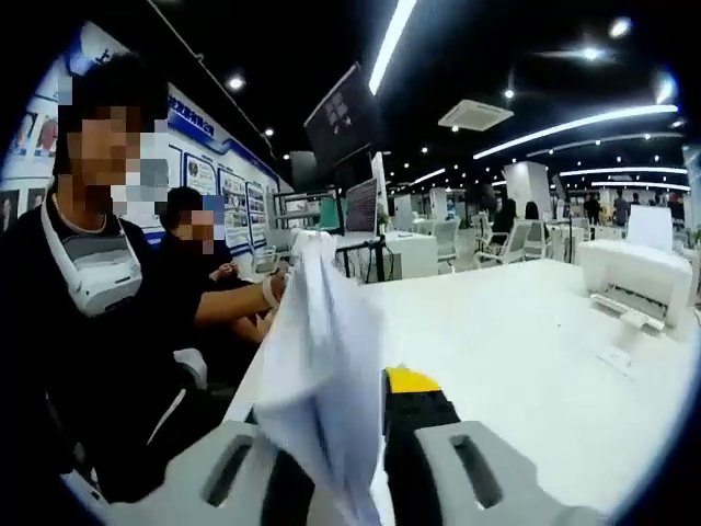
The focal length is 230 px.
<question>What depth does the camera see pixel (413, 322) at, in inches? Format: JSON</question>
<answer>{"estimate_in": 19}</answer>
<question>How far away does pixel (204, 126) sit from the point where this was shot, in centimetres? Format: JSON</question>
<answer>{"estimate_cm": 190}</answer>
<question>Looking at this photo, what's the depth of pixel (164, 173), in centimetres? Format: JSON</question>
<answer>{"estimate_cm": 134}</answer>
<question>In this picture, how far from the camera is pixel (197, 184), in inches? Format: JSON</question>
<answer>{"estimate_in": 75}</answer>
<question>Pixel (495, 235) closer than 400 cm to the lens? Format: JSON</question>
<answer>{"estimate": true}</answer>
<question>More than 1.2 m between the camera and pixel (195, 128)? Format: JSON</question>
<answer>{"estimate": true}</answer>
